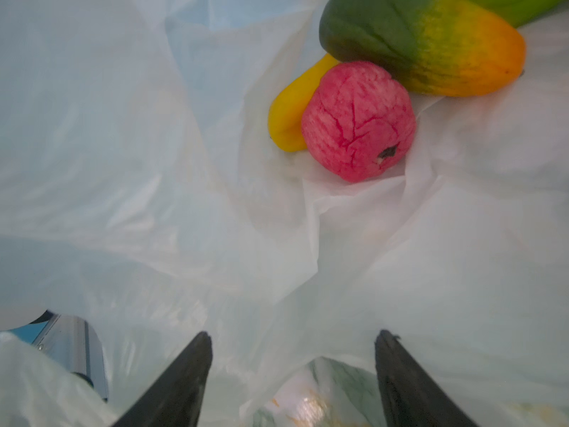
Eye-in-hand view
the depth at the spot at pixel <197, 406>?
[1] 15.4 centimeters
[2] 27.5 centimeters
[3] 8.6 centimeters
3
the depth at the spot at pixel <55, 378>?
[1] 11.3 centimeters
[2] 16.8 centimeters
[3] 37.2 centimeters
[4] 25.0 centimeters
1
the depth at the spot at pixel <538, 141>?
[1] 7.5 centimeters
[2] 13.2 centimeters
2
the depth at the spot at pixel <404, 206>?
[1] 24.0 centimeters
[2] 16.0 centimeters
2
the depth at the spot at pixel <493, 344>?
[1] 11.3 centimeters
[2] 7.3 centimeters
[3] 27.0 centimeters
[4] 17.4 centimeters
1
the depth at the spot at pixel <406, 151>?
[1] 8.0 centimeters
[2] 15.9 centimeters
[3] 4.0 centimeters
2
